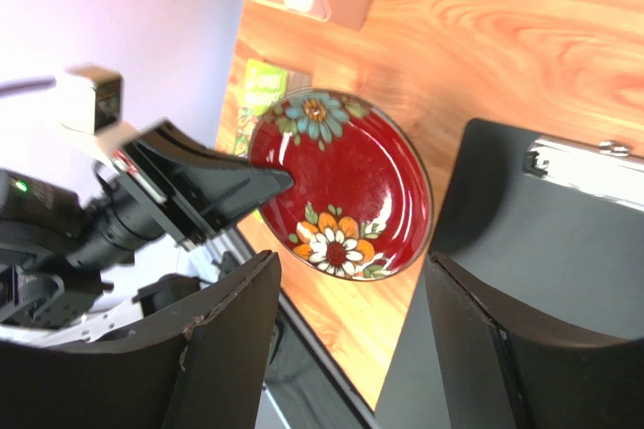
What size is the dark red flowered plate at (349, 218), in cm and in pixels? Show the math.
True span ≈ 15.6 cm
Edge pixels: (285, 98), (394, 274)
Span in pixels = √((394 − 285)² + (274 − 98)²) = 207 px
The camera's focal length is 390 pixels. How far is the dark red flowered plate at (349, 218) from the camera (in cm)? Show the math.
Depth = focal length × true span ÷ span in pixels = 390 × 15.6 ÷ 207 = 29.4 cm
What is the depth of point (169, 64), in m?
0.650
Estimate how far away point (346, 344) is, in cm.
43.9
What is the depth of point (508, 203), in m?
0.291
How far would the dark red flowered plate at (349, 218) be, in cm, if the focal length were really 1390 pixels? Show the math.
Depth = focal length × true span ÷ span in pixels = 1390 × 15.6 ÷ 207 = 104.8 cm
